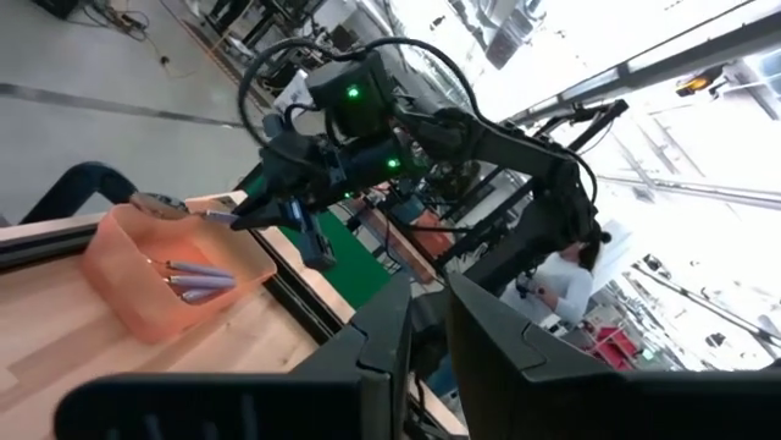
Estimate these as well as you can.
fingertips → the orange bin at column 160, row 287 ... 33.2 centimetres
